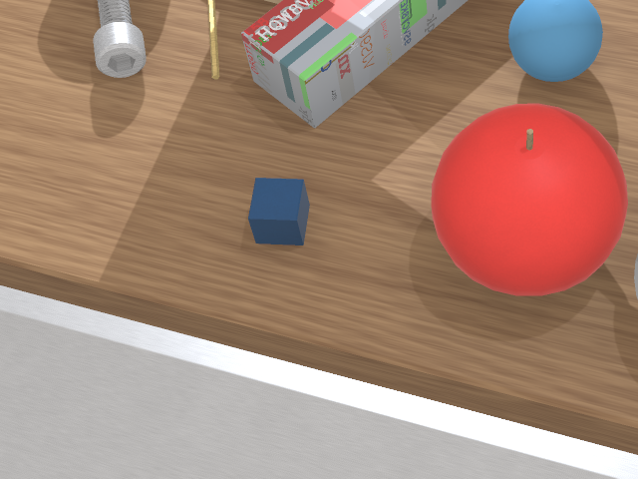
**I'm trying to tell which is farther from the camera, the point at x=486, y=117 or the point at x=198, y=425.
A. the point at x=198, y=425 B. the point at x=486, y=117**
A

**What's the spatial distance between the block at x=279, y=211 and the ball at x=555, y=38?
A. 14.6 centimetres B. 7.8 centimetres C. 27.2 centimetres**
A

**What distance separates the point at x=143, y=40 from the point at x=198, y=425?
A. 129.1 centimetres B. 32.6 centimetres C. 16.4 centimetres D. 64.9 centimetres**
D

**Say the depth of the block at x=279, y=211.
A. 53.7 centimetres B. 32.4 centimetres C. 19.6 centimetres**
A

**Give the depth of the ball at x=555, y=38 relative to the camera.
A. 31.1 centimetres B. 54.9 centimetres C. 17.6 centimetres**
B

